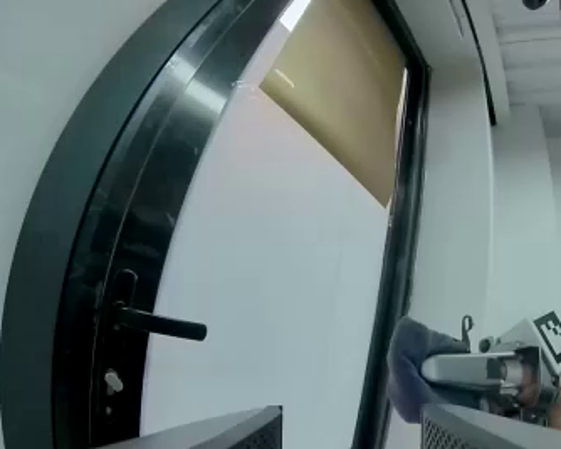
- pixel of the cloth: (412, 365)
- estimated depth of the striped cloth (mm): Not in frame
